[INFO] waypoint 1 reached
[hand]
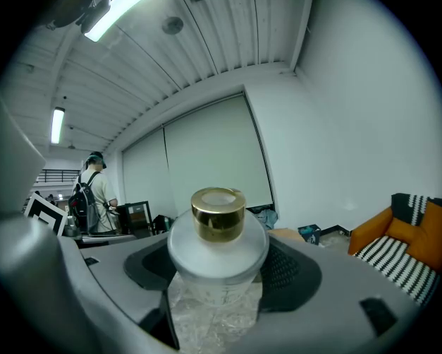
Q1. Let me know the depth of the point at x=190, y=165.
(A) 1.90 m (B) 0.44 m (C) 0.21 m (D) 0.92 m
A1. A

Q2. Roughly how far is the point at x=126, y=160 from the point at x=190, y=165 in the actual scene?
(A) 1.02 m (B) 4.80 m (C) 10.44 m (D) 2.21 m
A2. D

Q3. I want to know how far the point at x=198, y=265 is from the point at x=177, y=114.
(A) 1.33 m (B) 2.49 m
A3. B

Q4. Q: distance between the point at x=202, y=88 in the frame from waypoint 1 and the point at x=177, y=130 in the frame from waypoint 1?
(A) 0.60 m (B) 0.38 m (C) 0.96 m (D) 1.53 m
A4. C

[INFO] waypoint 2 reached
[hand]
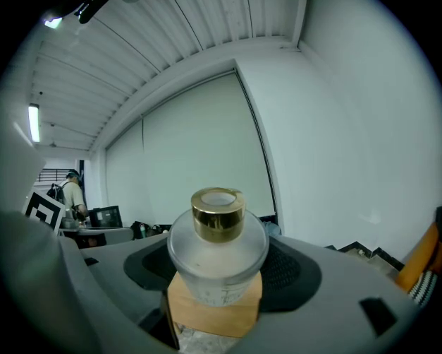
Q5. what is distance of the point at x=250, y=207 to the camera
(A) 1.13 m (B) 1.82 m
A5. A

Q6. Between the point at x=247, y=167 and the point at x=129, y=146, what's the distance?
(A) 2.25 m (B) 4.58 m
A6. A

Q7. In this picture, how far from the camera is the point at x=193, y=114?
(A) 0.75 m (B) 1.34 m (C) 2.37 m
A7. B

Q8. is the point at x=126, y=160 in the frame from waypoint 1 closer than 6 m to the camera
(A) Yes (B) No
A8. A

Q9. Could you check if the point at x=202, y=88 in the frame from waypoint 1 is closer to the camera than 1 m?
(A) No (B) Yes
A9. A

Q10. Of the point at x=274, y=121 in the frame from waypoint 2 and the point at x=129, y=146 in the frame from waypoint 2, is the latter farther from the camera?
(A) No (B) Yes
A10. B

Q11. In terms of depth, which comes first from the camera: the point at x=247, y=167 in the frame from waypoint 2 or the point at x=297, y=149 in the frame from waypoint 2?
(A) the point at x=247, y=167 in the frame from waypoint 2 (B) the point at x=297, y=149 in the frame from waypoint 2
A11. B

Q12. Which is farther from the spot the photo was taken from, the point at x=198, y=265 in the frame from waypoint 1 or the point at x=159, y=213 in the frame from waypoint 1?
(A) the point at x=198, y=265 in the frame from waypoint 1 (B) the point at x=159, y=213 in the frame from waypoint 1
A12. B

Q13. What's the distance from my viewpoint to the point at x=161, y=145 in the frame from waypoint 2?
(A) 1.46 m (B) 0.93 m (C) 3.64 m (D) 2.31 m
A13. A

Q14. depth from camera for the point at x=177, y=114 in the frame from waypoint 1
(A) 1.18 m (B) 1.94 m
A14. B

